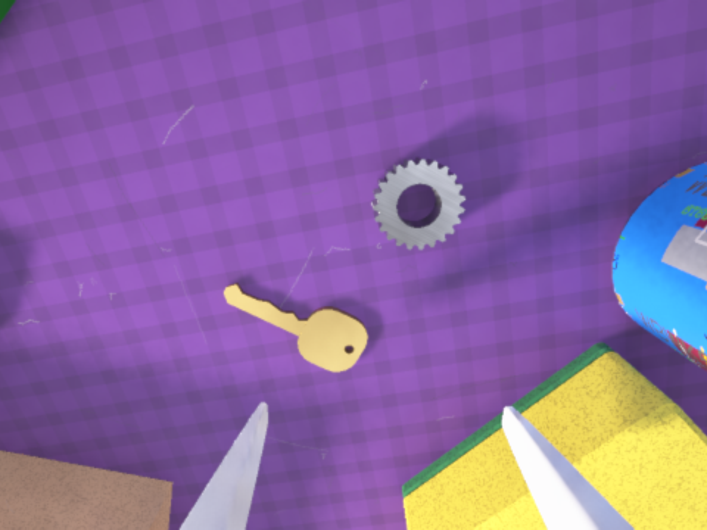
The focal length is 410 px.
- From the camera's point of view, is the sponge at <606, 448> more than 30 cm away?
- no
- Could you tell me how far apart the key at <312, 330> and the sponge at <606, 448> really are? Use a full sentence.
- Going straight from the key at <312, 330> to the sponge at <606, 448> covers 10.4 cm.
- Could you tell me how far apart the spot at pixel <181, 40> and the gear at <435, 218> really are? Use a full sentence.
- The real-world distance between the spot at pixel <181, 40> and the gear at <435, 218> is approximately 10.0 cm.
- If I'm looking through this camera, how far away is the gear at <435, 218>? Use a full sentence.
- The gear at <435, 218> has a depth from the camera of 14.0 cm.
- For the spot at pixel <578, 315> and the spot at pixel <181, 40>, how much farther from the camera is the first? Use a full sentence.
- The spot at pixel <578, 315> is more remote from the camera than the spot at pixel <181, 40> by 3.2 cm.
